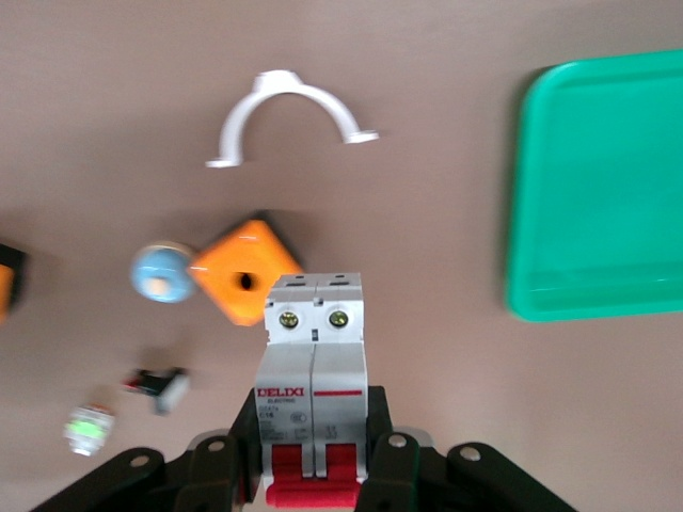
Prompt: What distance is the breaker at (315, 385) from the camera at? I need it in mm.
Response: 135mm.

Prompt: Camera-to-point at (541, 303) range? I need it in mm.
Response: 457mm.

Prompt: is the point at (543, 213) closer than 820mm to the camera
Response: Yes.

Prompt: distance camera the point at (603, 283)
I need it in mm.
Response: 463mm.

